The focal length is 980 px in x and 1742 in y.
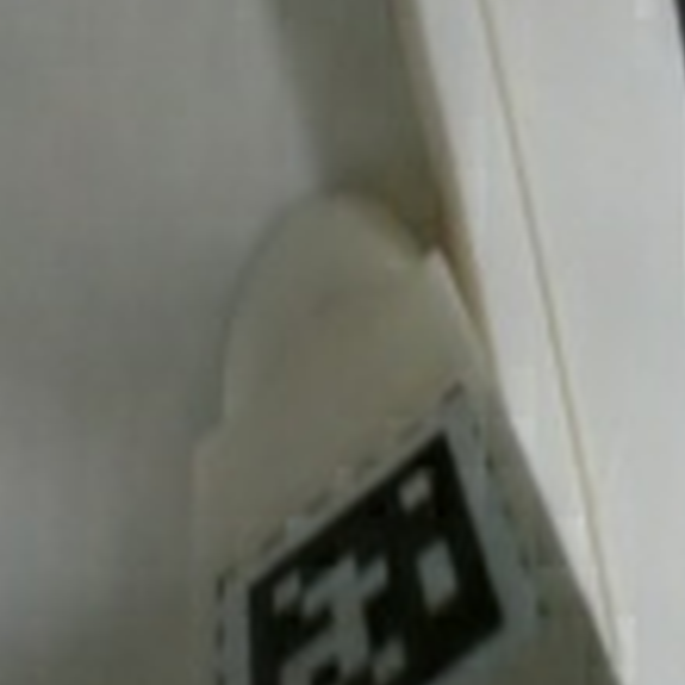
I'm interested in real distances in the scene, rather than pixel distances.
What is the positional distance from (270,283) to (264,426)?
0.073ft

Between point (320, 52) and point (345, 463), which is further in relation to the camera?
point (320, 52)

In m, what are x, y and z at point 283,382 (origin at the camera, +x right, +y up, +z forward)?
(-0.007, -0.003, 0.119)

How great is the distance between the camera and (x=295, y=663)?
0.084 metres

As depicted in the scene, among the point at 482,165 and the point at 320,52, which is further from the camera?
the point at 320,52

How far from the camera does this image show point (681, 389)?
12.3 centimetres

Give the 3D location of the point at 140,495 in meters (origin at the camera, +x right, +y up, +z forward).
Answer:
(-0.029, -0.012, 0.144)

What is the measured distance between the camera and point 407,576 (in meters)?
0.084

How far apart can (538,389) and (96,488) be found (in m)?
0.064

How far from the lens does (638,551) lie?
0.126 metres

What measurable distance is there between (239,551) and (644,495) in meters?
0.055

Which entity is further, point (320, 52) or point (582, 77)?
point (320, 52)

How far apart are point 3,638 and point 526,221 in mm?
83

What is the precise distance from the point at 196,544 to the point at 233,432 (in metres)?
0.013

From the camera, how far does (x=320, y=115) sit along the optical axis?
13.6 centimetres

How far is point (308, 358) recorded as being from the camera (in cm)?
11.9

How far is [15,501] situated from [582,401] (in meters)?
0.079

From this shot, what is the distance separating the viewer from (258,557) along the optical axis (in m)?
0.097

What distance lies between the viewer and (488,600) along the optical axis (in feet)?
0.252

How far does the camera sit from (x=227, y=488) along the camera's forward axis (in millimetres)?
109

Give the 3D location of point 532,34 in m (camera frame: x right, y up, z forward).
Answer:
(0.022, 0.020, 0.111)
